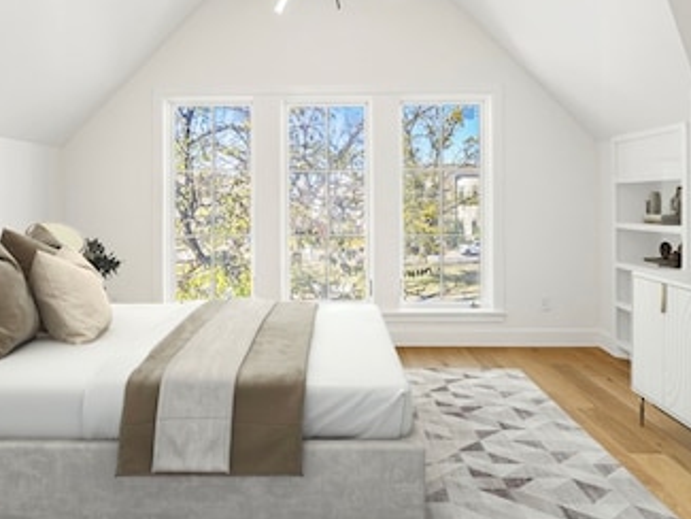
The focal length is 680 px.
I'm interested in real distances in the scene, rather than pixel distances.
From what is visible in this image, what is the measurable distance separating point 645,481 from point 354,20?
150 inches

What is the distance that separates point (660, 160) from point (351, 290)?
2.46 meters

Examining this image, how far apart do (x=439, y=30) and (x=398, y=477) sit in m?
3.95

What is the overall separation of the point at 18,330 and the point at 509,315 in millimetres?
3846

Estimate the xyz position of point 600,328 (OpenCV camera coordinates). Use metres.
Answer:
(1.98, 0.52, 5.47)

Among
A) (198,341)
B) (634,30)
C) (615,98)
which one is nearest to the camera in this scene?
(198,341)

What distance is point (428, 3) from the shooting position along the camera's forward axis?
525 centimetres

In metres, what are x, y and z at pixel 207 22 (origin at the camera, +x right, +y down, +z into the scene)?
(-1.10, -1.88, 5.22)

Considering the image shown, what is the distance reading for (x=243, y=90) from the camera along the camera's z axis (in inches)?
209

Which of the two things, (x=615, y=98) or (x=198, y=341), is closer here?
(x=198, y=341)

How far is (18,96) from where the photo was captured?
3995 millimetres

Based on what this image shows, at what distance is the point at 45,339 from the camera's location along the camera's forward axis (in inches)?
115

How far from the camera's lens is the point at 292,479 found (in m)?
2.29

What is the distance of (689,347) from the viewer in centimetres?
314

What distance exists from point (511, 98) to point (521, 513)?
3.55 meters

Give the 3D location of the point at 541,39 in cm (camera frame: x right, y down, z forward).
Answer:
(135, -152, 463)

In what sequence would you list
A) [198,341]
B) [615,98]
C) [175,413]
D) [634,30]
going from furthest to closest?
[615,98], [634,30], [198,341], [175,413]

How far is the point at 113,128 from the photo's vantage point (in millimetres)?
5310

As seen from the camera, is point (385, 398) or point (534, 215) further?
point (534, 215)

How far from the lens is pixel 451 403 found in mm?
4007

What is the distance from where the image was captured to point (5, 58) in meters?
3.54

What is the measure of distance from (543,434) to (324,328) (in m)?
1.23

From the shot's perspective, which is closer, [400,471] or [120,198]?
[400,471]
